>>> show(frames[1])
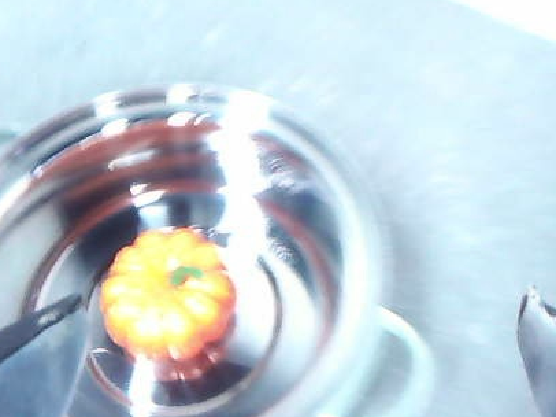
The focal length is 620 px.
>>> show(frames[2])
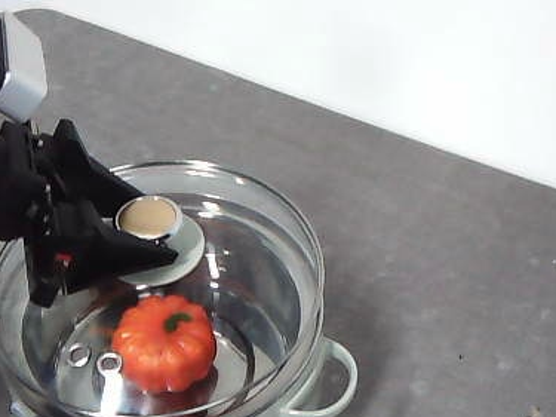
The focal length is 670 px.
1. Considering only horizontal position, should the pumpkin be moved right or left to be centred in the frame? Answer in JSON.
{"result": "right"}
